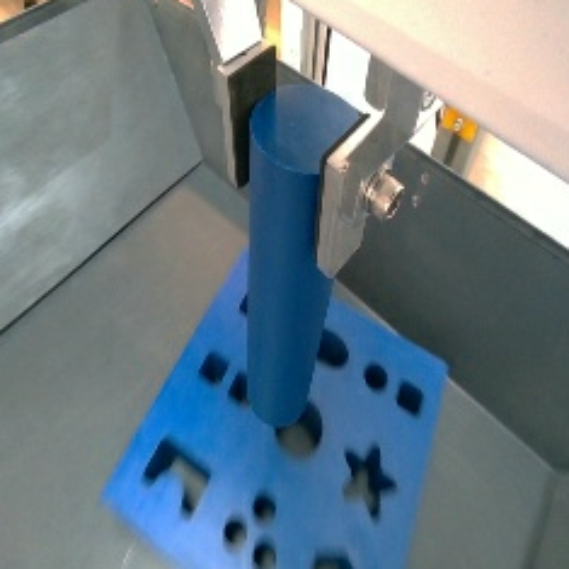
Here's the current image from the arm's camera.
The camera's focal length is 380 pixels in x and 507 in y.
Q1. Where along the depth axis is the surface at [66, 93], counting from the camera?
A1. 45.7 centimeters.

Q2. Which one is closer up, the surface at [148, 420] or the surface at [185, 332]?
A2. The surface at [148, 420].

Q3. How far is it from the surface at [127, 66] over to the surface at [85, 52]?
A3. 5.0 centimeters.

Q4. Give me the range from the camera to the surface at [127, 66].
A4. 49.7 centimeters.

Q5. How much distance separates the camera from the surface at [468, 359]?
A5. 39.6 centimeters.

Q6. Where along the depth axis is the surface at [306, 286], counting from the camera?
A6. 15.4 centimeters.

